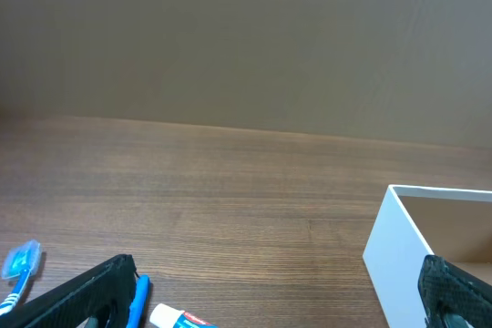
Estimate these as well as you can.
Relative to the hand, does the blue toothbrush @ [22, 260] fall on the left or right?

Left

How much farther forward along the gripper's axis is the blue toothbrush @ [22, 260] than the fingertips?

131 millimeters

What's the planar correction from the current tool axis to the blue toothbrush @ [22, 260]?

235 millimeters to the left; 125 millimeters down

